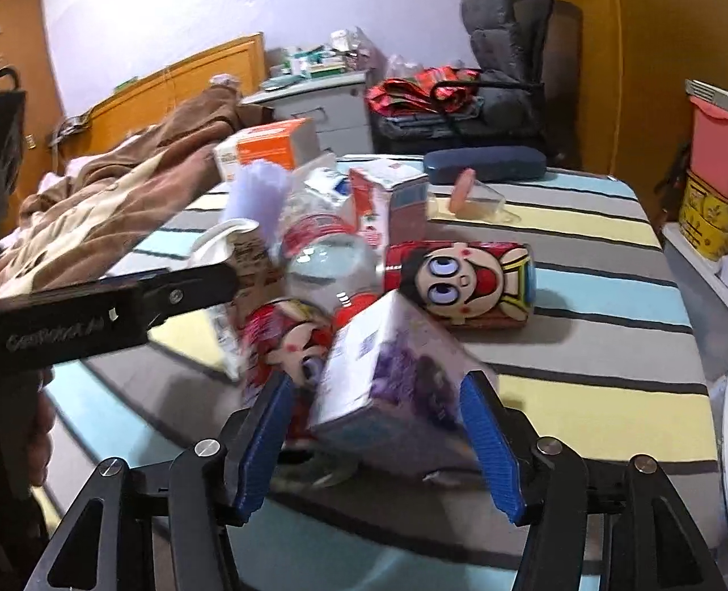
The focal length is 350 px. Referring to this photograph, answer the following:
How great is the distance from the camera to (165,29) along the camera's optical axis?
3.416 feet

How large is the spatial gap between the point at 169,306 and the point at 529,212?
0.299 meters

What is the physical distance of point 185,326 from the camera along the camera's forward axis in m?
0.246

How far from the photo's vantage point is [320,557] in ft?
0.383

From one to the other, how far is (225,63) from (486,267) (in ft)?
4.694

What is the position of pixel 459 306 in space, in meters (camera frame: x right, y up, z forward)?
(0.050, -0.006, 0.179)

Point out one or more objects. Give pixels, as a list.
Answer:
- clear bottle [325,257]

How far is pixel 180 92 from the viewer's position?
1.146 meters

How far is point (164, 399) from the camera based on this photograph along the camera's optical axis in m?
0.193

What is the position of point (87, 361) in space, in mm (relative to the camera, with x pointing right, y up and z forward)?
(-242, -58, 231)

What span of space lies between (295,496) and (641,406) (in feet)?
0.599

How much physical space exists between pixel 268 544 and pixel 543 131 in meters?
0.945

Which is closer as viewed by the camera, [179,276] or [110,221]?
[179,276]

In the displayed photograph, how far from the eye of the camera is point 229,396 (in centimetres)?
19.1

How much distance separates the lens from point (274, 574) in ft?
0.364

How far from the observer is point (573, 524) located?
0.046 meters

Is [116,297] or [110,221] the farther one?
[110,221]
